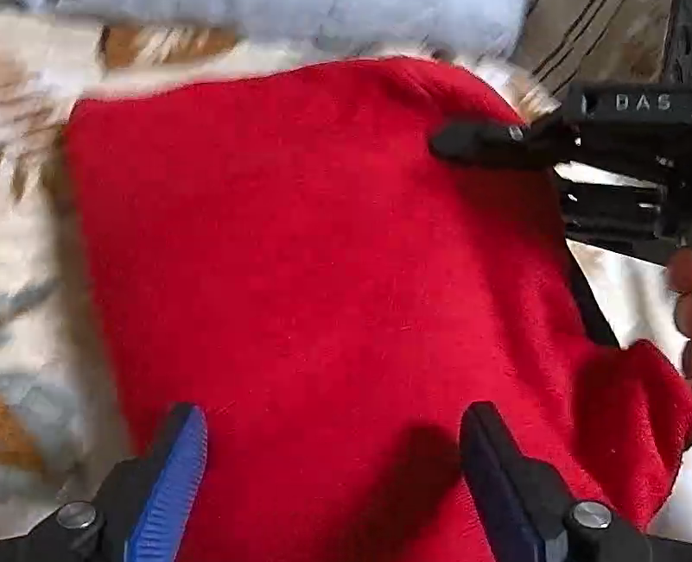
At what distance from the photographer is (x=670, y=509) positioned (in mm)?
250

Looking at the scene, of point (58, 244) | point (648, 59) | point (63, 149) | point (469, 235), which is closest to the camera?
point (469, 235)

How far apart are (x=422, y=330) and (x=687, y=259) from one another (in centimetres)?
11.0

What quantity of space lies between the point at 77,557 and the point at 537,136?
194 mm

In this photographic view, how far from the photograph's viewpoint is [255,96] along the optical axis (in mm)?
231

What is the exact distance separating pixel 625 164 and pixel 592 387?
8.1 cm

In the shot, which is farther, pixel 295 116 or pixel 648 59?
pixel 648 59

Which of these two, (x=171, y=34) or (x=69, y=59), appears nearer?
(x=69, y=59)

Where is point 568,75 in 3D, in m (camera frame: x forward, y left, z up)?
(0.602, -0.289, 0.263)

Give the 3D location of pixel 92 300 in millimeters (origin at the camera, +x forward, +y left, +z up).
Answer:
(208, 109, -9)

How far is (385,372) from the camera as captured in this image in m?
0.15

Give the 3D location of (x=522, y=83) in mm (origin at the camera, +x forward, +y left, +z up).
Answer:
(562, -206, 229)

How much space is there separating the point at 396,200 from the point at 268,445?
9.8 centimetres

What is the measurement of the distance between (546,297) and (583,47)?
54.6 cm

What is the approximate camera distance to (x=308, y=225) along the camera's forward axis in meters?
0.18

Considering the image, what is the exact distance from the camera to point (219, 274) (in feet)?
0.54

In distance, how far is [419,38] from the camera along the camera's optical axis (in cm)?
50.5

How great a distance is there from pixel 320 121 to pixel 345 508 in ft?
0.51

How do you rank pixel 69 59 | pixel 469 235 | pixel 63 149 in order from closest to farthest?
pixel 469 235 < pixel 63 149 < pixel 69 59

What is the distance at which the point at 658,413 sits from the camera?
0.14 meters

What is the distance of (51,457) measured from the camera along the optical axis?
0.16m

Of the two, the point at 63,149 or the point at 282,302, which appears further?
the point at 63,149

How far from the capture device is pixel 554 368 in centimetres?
16.3
